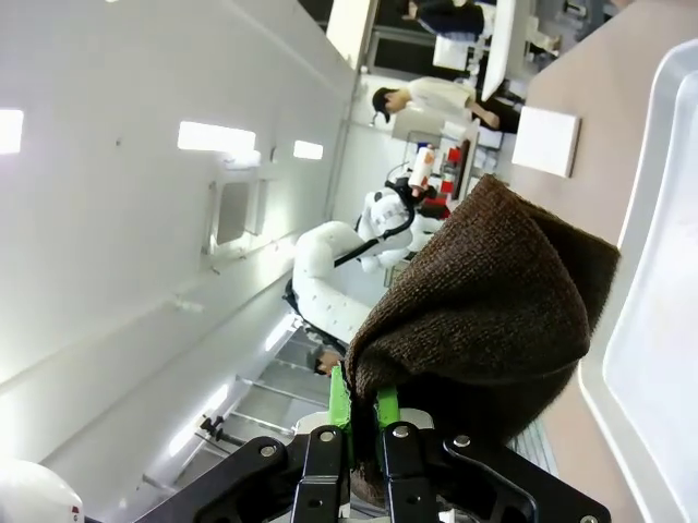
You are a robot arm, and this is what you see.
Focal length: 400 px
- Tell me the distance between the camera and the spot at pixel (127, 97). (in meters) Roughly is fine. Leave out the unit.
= 1.7
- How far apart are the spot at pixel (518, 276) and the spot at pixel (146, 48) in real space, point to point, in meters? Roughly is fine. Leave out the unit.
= 2.2
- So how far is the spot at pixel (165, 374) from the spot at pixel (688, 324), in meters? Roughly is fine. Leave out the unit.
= 2.9
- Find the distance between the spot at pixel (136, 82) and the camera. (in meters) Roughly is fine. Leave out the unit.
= 1.7
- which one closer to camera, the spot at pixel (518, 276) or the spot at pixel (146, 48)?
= spot at pixel (518, 276)
